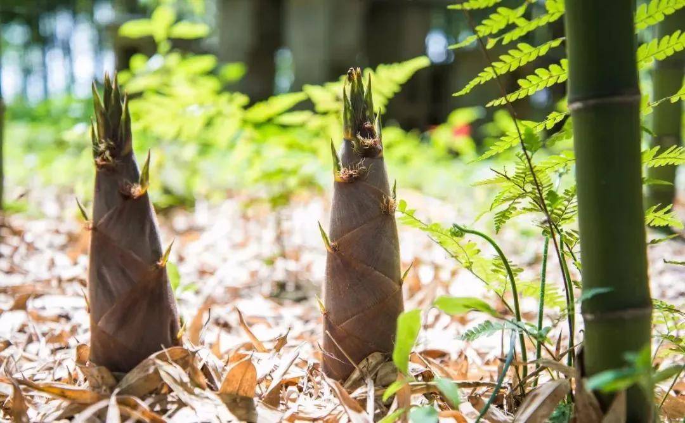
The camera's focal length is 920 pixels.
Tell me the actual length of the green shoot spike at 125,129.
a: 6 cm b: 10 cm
a

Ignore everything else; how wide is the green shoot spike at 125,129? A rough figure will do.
1 cm

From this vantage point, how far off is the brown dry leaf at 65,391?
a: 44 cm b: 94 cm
b

